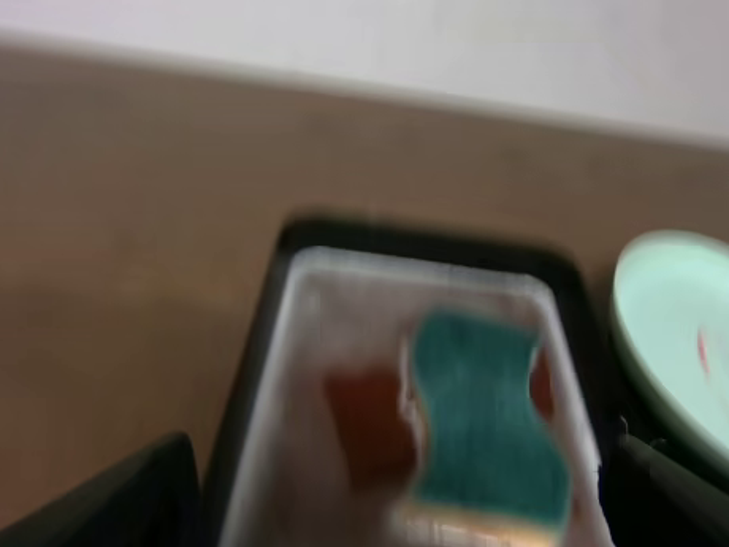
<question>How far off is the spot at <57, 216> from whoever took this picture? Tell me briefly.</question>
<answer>About 14.3 inches.</answer>
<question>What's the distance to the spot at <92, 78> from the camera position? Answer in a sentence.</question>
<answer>It's about 20.4 inches away.</answer>
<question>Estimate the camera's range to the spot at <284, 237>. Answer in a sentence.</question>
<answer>I'd say 13.0 inches.</answer>
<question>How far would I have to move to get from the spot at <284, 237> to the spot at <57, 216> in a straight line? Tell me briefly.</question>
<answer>Around 6.4 inches.</answer>
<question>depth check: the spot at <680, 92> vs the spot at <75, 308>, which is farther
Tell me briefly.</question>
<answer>Looks like the spot at <680, 92>.</answer>
